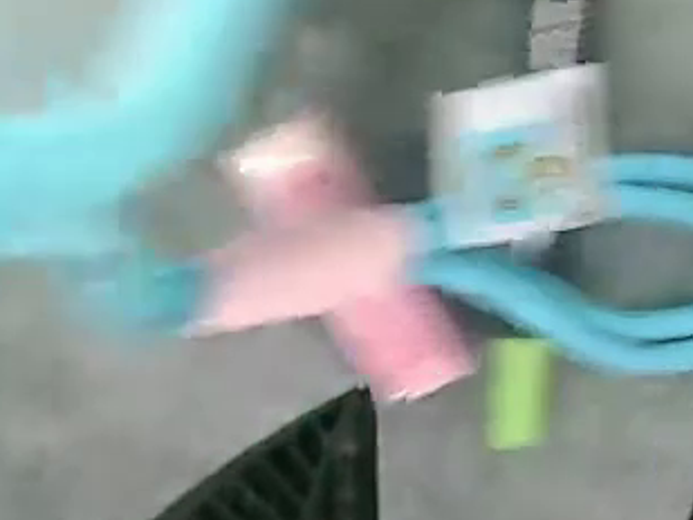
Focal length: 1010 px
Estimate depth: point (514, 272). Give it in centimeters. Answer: About 19.5cm.
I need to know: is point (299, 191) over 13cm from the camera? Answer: yes
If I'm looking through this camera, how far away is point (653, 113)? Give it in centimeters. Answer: Depth: 19.3cm.
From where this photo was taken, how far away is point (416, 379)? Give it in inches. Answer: 7.8in.
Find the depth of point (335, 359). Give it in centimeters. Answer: I'd say 21.1cm.
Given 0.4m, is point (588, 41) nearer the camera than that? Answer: yes
